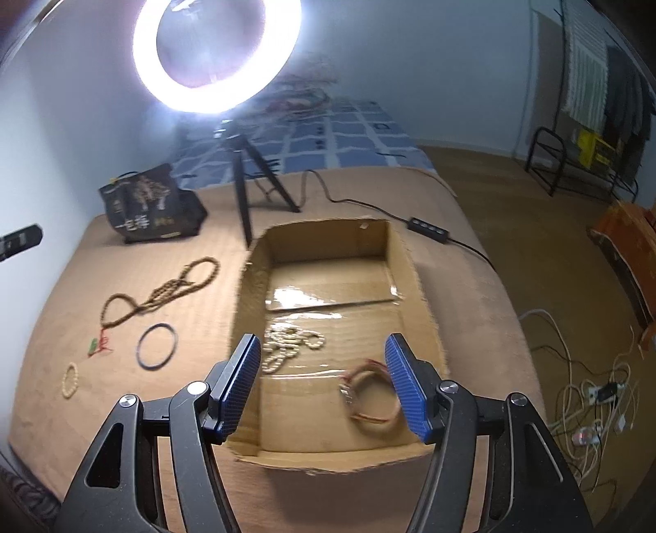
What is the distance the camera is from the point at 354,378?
0.231 metres

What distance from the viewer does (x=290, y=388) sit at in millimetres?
229

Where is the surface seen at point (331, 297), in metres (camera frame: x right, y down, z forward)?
(0.010, 0.030, 0.299)

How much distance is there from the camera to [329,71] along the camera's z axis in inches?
30.88

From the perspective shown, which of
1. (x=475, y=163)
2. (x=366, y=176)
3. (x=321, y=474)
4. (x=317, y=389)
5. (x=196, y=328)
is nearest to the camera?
(x=321, y=474)

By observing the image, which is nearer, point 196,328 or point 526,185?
point 196,328

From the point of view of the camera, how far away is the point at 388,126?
32.39 inches

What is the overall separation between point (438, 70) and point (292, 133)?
111.7cm

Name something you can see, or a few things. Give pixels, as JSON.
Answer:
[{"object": "pale bead string", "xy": [287, 345]}, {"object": "reddish bracelet", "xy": [371, 396]}, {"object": "tan bed cover", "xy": [89, 417]}]

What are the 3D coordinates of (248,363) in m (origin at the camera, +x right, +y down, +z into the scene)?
(-0.030, 0.037, 0.094)

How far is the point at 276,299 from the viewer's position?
0.996 feet

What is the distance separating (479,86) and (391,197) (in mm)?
1513

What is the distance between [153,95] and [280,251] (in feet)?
1.080

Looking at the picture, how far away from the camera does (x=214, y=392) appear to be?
0.233ft

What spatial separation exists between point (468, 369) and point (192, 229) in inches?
18.87

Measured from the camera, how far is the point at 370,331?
26.7 cm

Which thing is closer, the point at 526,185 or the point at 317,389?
the point at 317,389

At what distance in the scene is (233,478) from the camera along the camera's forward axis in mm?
171
